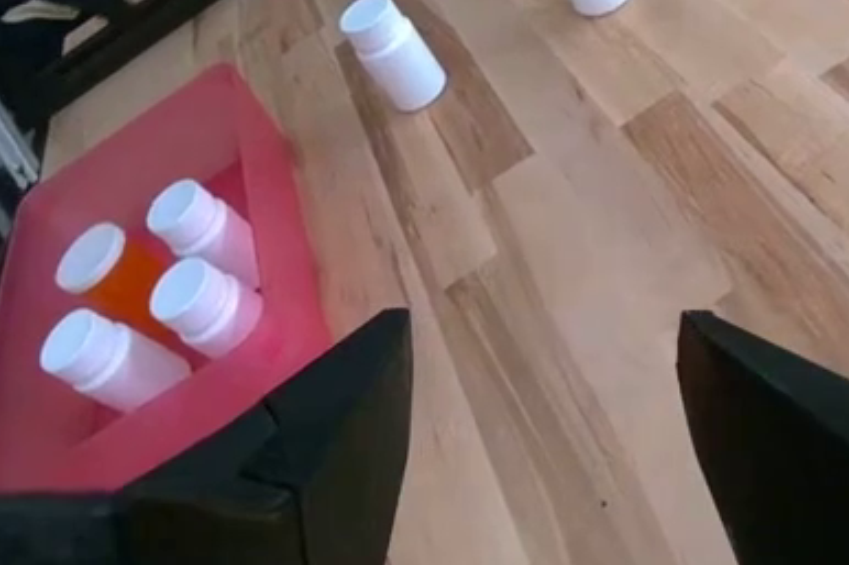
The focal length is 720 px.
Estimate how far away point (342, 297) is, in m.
0.403
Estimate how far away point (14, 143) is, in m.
0.698
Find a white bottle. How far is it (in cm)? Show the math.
Pixel: (102, 357)
Endpoints: (94, 397), (131, 330)
Apparent span = √((131 - 94)² + (397 - 330)²) = 77 px
Actual span ≈ 3.8 cm
Distance = focal length · actual span / apparent span = 720 · 3.8 / 77 = 35.5 cm
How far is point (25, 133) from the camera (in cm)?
74.9
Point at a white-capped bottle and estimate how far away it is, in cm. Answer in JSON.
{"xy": [199, 225], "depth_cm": 39.7}
